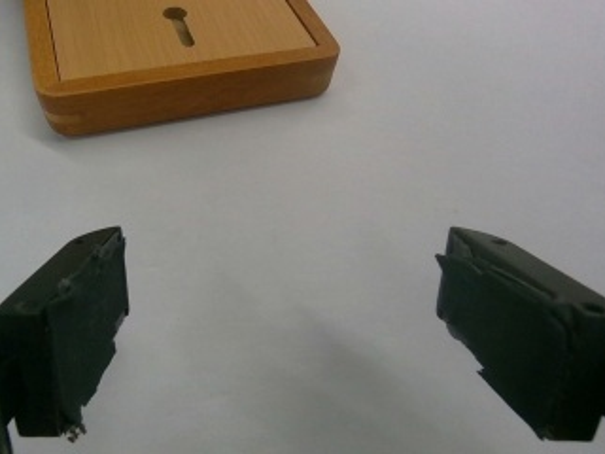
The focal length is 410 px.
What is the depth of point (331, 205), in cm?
15.5
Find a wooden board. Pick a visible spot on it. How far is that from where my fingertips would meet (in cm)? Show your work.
Where the fingertips would meet: pixel (279, 250), depth ≈ 11.2 cm
Wooden board: pixel (140, 61), depth ≈ 15.6 cm
Forward = object depth − fingertip depth = 15.6 − 11.2 = 4.4 cm
Right of the fingertips ≈ -4.9 cm
Down from the fingertips ≈ -6.9 cm
Distance = √(forward² + right² + down²) = √(4.4² + (-4.9)² + (-6.9)²) = 9.5 cm
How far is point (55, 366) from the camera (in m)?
0.064
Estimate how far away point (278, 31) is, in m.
0.174
